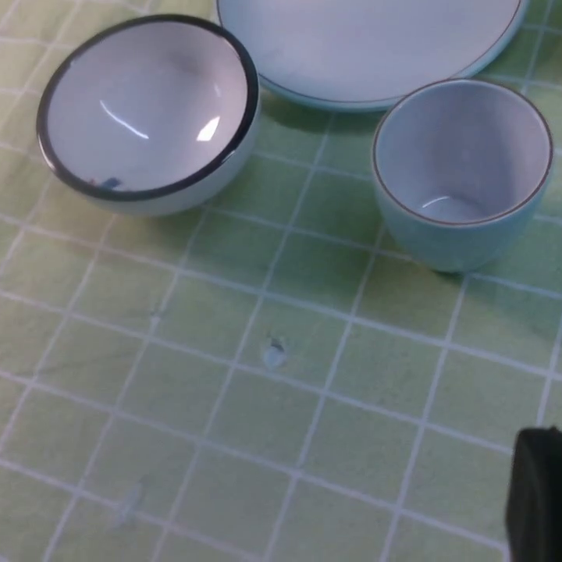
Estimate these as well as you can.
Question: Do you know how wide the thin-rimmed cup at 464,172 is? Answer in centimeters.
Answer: 7.3 centimeters.

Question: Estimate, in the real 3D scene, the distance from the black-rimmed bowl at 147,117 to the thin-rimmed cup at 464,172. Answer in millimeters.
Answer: 172 millimeters.

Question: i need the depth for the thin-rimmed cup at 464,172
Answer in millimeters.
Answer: 349 millimeters.

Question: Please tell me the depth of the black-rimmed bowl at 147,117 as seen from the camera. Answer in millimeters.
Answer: 384 millimeters.

